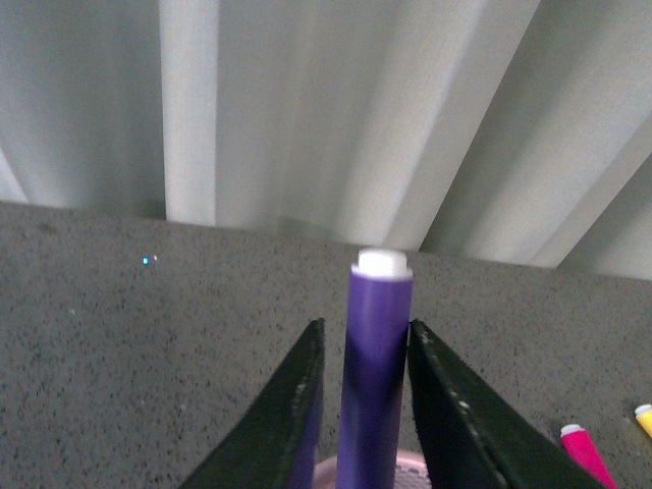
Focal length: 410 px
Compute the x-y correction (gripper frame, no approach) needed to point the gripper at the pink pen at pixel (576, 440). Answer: Right by 0.150 m, down by 0.163 m
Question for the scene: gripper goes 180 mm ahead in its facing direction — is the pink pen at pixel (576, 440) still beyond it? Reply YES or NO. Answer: NO
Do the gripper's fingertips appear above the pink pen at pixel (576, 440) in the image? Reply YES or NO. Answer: YES
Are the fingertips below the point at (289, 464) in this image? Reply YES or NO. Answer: NO
